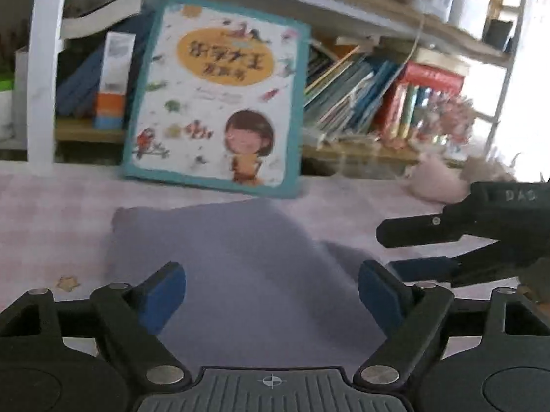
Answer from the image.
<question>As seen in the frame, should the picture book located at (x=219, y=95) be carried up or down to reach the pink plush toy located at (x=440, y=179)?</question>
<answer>down</answer>
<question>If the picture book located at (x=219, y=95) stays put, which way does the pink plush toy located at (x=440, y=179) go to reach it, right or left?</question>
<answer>left</answer>
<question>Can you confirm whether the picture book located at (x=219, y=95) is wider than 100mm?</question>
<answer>yes</answer>
